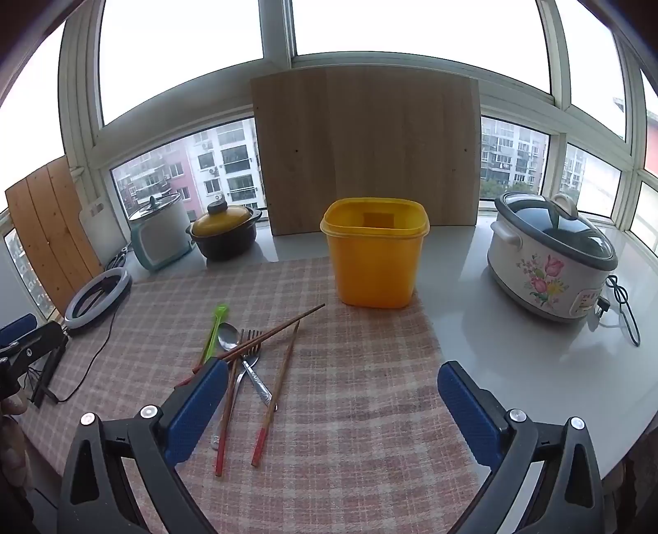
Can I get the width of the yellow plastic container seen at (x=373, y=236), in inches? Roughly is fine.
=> roughly 5 inches
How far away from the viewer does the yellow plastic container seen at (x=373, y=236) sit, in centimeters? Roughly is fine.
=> roughly 30 centimeters
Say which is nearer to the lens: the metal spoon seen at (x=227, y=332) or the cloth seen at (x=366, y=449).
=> the cloth
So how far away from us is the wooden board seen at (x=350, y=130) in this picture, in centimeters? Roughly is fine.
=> roughly 49 centimeters
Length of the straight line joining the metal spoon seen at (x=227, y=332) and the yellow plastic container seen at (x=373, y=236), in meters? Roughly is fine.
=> roughly 0.25 meters
